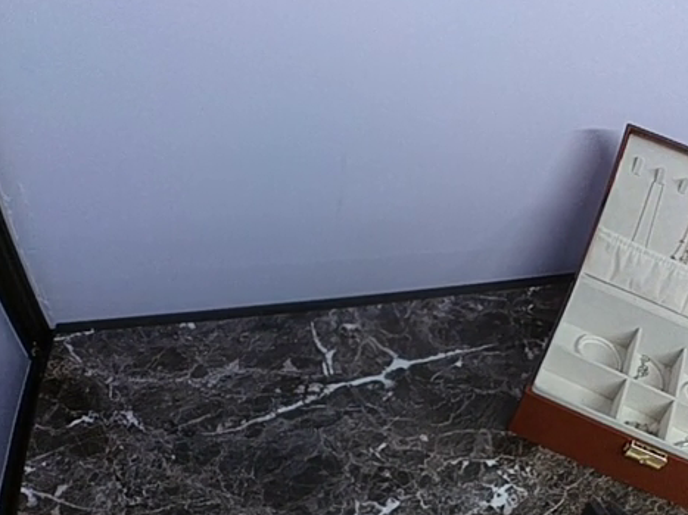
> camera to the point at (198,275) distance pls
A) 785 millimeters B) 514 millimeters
B)
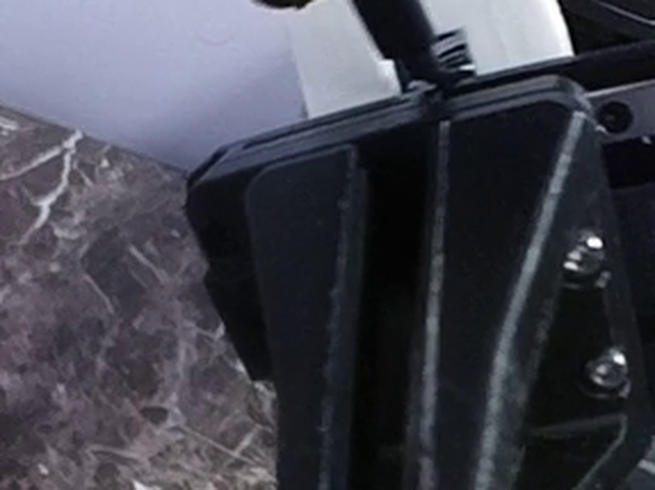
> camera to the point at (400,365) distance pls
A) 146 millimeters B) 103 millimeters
B)
